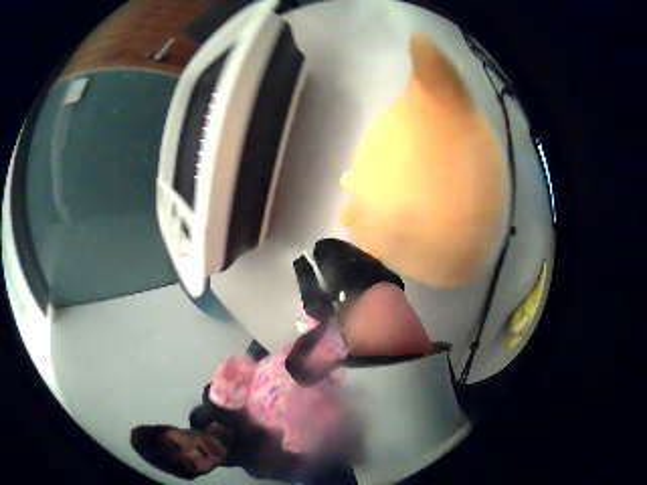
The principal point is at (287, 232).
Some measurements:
1. Let me know the depth of the spot at (x=267, y=100). Reply in plain English.
Depth: 10.5cm.
2. Let me know the depth of the spot at (x=330, y=100). Reply in plain English.
Depth: 13.1cm.
3. Let me know the depth of the spot at (x=203, y=334). Reply in plain English.
Depth: 93.5cm.
4. Let me know the depth of the spot at (x=421, y=287). Reply in plain English.
Depth: 11.0cm.
